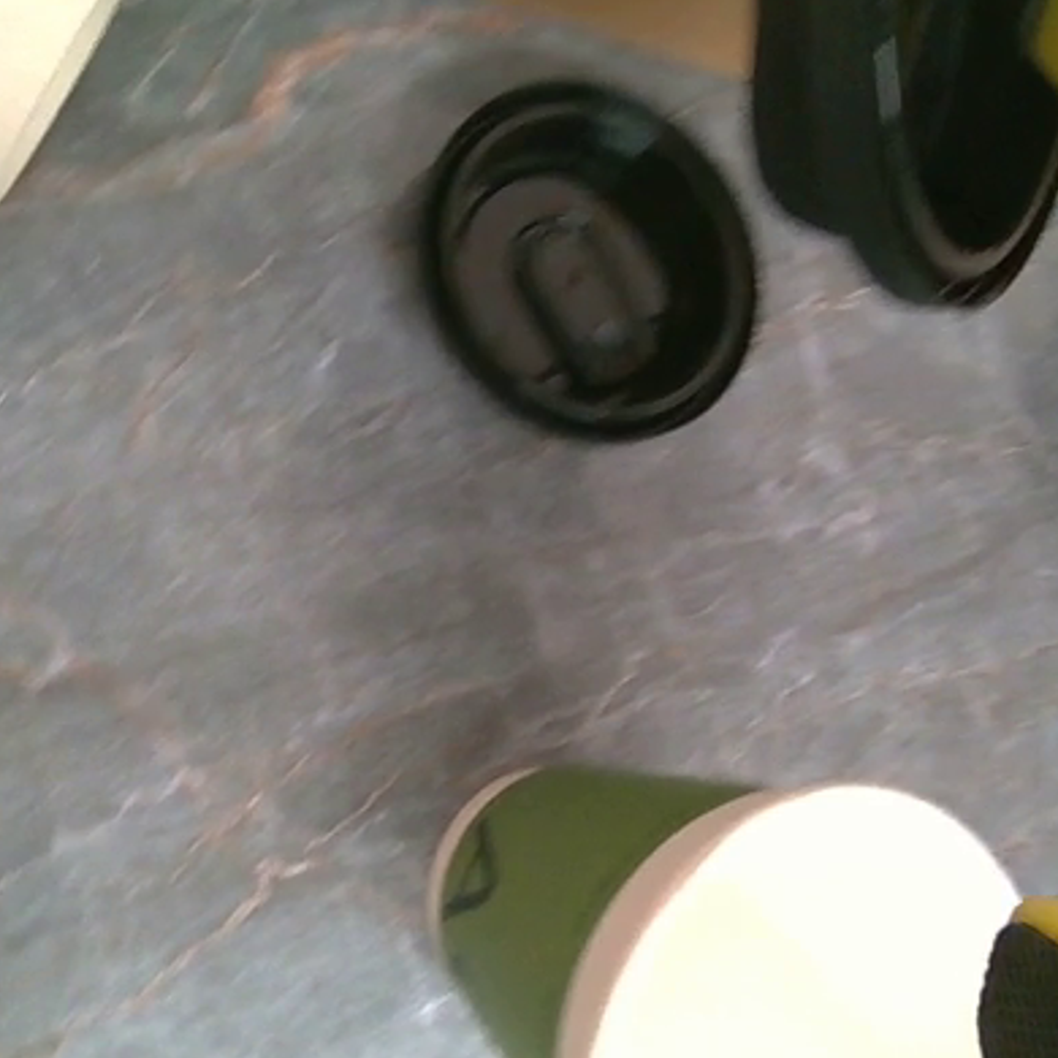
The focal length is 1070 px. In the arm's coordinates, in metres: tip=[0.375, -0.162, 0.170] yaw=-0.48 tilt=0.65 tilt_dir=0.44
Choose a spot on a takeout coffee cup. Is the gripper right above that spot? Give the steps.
Takeout coffee cup: pixel (549, 915)
Spot straight below the gripper: (198, 743)
Error right in the image ≈ 0.047 m
Error up in the image ≈ -0.024 m
Image right, in the arm's axes = (cos(yaw), sin(yaw)) = (cos(-0.48), sin(-0.48)) = (0.887, -0.462)
Image up, in the arm's axes = (-sin(yaw), cos(yaw)) = (0.462, 0.887)
Move = error right * image right + error up * image up = 0.047 * (0.887, -0.462) + (-0.024) * (0.462, 0.887) = (0.031, -0.043) m
Target = tip + move = (0.375, -0.162) + (0.031, -0.043) = (0.406, -0.205) m
Length of the move = sqrt(0.031^2 + (-0.043)^2) = 0.053 m
Lined up (within 0.02 m)? 0.053 >= 0.02, so no
